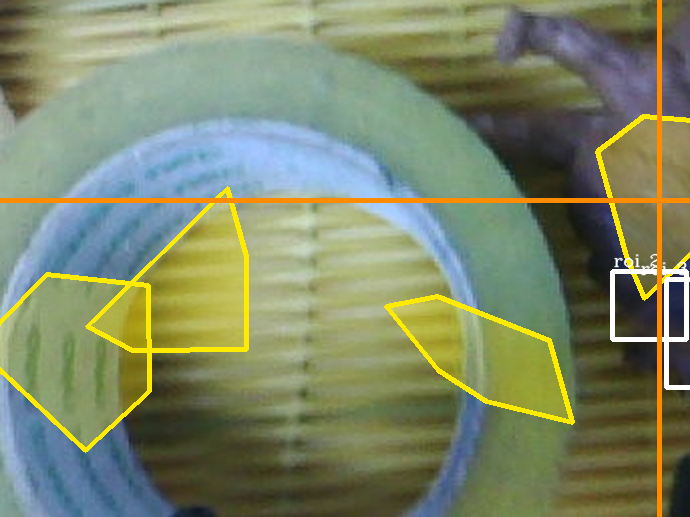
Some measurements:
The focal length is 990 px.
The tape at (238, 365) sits 21.8 cm from the camera.
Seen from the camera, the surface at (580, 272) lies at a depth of 20.9 cm.
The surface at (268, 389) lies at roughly 21.7 cm from the camera.
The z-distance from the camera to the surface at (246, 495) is 21.4 cm.
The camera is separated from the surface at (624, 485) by 20.4 cm.
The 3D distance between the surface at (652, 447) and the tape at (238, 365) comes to 9.1 cm.
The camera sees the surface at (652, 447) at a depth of 20.4 cm.
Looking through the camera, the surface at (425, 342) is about 21.3 cm away.
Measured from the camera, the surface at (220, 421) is 21.7 cm away.
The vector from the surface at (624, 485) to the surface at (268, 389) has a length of 7.9 cm.
